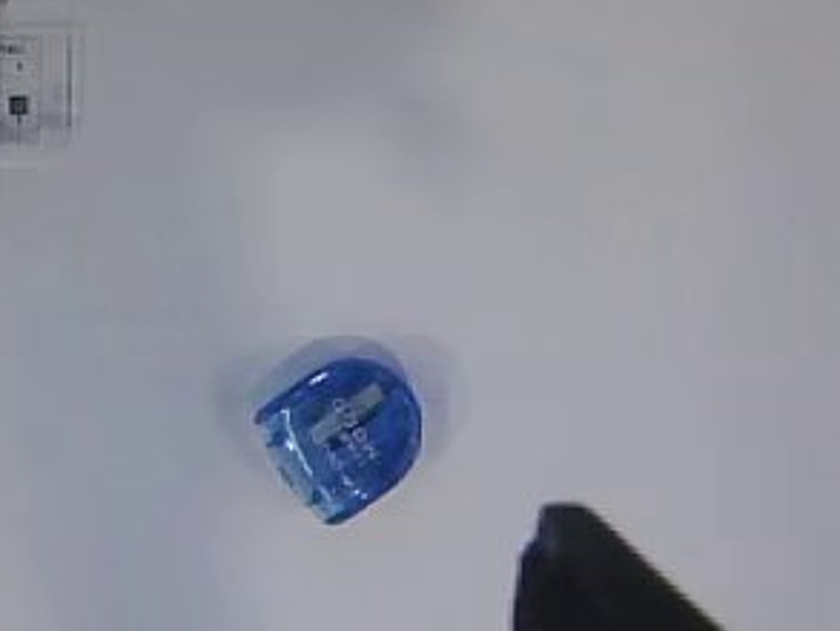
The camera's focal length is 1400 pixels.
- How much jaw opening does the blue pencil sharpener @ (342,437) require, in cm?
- Around 3.9 centimeters across.
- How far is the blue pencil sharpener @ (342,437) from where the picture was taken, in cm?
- It's about 36.1 centimeters away.
